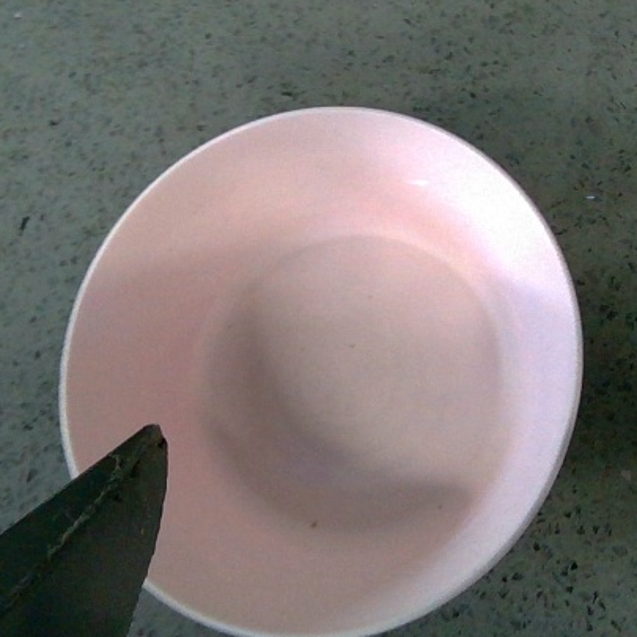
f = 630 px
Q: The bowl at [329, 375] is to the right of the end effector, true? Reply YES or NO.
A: NO
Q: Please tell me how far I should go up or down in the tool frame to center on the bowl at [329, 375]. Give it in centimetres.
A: down 3.5 centimetres
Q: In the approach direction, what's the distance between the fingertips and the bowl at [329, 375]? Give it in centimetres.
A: 6.6 centimetres
